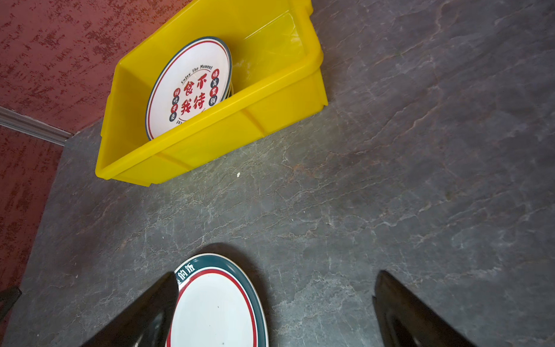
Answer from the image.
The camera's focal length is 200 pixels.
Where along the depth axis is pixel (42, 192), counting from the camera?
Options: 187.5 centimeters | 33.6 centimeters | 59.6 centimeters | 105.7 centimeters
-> 59.6 centimeters
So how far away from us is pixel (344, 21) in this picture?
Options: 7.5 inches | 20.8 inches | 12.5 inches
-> 12.5 inches
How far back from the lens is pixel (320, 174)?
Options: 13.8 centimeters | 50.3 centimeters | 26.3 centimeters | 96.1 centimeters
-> 26.3 centimeters
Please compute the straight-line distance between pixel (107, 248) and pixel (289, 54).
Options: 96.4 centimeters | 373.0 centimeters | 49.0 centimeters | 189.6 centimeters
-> 49.0 centimeters
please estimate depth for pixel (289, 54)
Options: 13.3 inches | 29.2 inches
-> 13.3 inches
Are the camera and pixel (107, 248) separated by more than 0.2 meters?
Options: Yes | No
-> Yes
